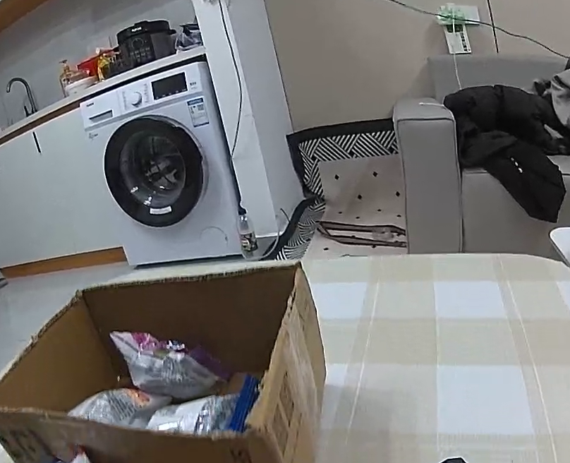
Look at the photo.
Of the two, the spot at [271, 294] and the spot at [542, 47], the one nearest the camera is the spot at [271, 294].
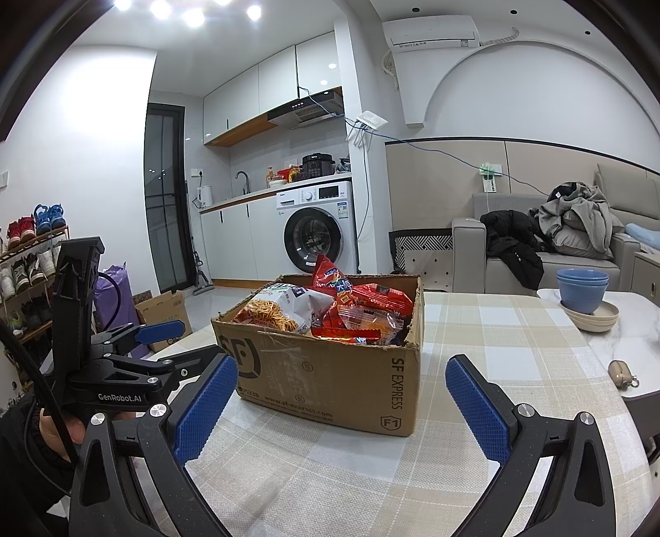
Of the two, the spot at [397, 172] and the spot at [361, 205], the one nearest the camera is the spot at [361, 205].
